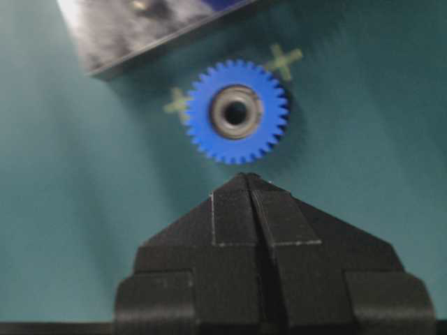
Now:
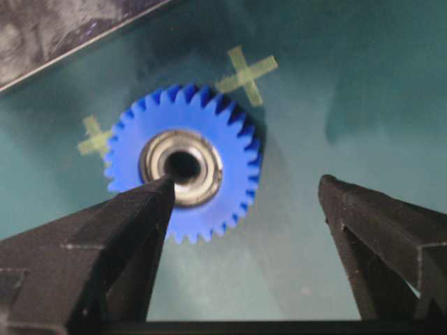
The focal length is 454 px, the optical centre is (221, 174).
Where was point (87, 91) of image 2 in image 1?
[178, 70]
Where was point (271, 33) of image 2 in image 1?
[298, 35]
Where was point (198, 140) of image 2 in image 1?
[247, 95]
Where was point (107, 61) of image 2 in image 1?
[194, 51]
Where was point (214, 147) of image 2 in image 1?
[257, 99]
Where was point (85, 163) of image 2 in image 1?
[168, 119]
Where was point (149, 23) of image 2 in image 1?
[224, 28]
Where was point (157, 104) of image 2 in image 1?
[223, 68]
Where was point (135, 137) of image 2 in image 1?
[207, 91]
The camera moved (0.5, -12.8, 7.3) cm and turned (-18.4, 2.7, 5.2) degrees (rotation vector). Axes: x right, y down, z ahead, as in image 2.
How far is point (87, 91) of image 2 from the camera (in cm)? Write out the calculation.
Same point in image 1: (178, 70)
Lens distortion: small
Corrected for the turn = (178, 70) rotated by (18.4, -2.7, -5.2) degrees = (131, -97)
Shift in y = -97 - 91 = -188 px
Pixels from centre = -97 - 174 = -271 px
Depth = (focal length × move down - pixels from centre × move ahead) / shift = (454 × (-12.8) - (-271) × 7.3) / (-188) = (-5811.2 - (-1978.3)) / (-188) = -3832.9 / (-188) = 20.4 cm
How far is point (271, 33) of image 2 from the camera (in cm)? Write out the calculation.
Same point in image 1: (298, 35)
Lens distortion: small
Corrected for the turn = (298, 35) rotated by (18.4, -2.7, -5.2) degrees = (265, -154)
Shift in y = -154 - 33 = -187 px
Pixels from centre = -154 - 174 = -328 px
Depth = (focal length × move down - pixels from centre × move ahead) / shift = (454 × (-12.8) - (-328) × 7.3) / (-187) = (-5811.2 - (-2394.4)) / (-187) = -3416.8 / (-187) = 18.3 cm
